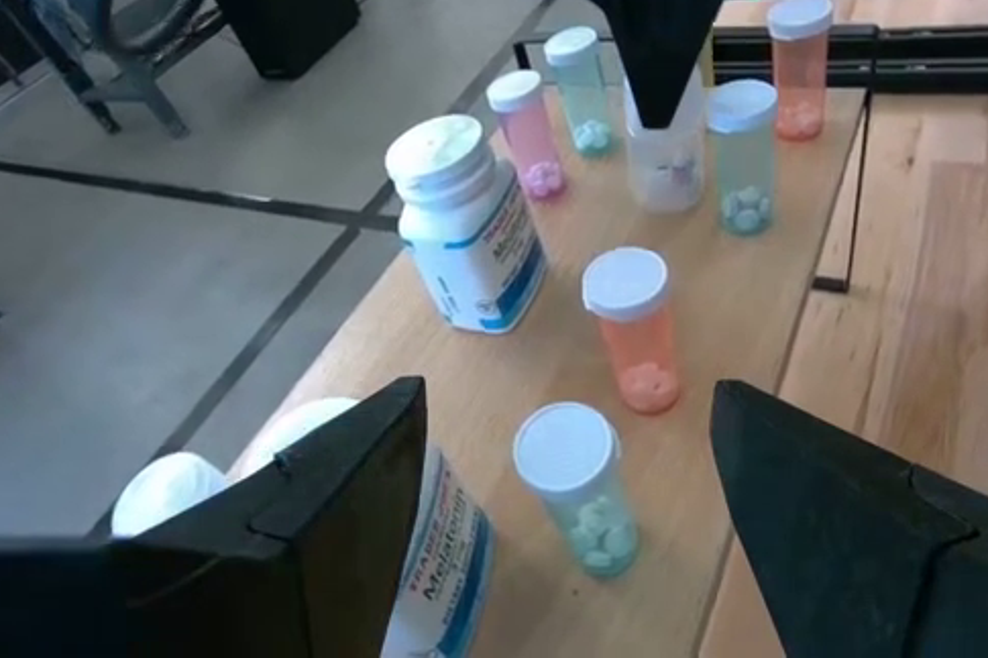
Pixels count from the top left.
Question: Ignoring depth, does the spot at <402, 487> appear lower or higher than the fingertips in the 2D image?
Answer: lower

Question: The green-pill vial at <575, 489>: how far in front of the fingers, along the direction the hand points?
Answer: 4.1 cm

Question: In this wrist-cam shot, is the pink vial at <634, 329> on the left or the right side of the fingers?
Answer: right

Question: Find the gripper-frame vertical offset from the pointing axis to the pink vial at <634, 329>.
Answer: down: 2.4 cm

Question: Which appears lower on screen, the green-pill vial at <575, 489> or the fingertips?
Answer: the green-pill vial at <575, 489>

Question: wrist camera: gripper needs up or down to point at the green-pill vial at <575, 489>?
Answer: down

